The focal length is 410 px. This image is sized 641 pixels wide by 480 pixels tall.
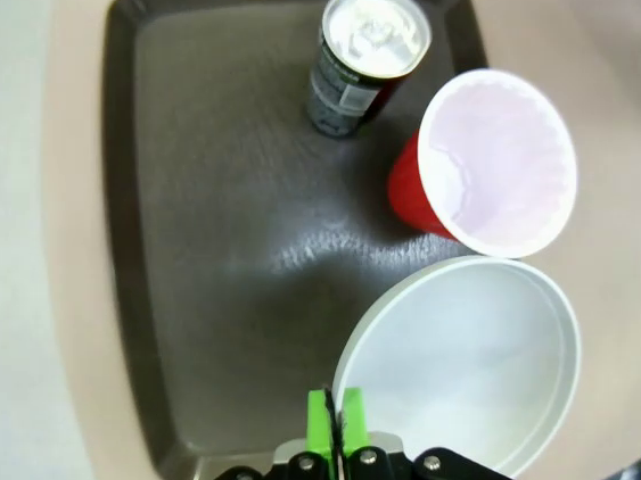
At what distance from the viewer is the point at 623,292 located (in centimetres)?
32.9

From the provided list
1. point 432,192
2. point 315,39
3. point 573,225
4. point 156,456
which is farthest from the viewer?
point 573,225

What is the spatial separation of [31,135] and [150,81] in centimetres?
10.7

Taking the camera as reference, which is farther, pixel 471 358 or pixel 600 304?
pixel 600 304

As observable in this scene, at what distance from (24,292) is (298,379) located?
222 mm

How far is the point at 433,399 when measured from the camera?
0.161m

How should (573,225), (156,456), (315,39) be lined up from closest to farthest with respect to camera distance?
(156,456) → (315,39) → (573,225)

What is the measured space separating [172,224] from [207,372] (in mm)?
107

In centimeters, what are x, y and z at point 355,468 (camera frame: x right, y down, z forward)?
(0.8, 5.4, 8.7)

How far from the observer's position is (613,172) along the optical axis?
0.327 m

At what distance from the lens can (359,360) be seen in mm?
148

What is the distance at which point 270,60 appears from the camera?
28.2cm

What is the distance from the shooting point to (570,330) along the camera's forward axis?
0.149m

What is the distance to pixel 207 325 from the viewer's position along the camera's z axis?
275mm

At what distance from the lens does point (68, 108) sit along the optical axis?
26.4 centimetres

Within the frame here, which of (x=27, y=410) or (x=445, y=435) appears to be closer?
(x=445, y=435)

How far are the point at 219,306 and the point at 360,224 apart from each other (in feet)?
0.373

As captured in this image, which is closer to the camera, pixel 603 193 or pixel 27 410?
pixel 27 410

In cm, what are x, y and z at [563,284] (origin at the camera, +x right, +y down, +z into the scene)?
(21.2, 3.8, 31.7)

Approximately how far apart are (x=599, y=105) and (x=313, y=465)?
1.339 feet

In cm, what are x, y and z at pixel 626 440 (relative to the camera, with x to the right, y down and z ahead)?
(35.0, 22.5, 33.5)

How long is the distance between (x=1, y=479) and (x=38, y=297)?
19.6cm

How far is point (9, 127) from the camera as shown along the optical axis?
25.6cm
